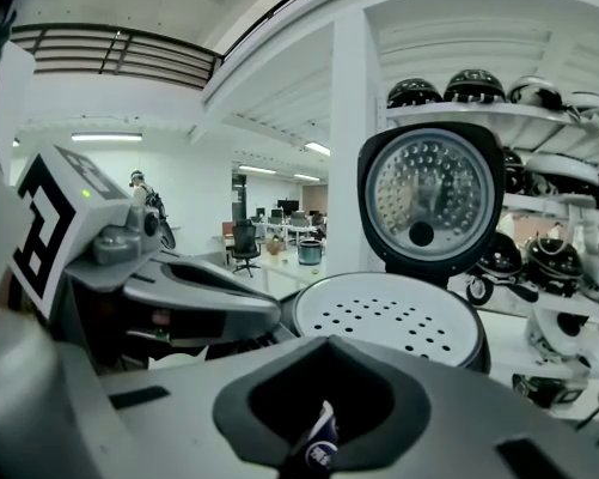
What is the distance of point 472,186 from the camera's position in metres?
0.202

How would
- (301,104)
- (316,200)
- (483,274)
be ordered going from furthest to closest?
(316,200) > (301,104) > (483,274)

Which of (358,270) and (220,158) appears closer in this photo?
(358,270)

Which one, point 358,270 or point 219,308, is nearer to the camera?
point 219,308

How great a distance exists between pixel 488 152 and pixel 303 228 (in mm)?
5277

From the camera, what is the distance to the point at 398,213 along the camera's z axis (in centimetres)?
30.8

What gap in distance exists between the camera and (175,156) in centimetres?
320.5

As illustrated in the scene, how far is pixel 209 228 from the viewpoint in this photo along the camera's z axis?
4.024 metres

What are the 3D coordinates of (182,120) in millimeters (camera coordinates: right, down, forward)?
(-1915, -1861, 2426)

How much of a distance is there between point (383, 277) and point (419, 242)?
0.323 ft

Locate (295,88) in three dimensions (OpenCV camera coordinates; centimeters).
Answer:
(-11.0, -188.0, 191.4)

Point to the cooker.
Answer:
(395, 314)

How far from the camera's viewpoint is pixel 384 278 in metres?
0.268

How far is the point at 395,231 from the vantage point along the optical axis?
316 mm

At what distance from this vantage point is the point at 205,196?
382.7cm

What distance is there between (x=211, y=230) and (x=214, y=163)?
1.482 metres

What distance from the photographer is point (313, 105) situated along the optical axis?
2318 mm

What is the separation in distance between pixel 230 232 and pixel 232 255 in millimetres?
630
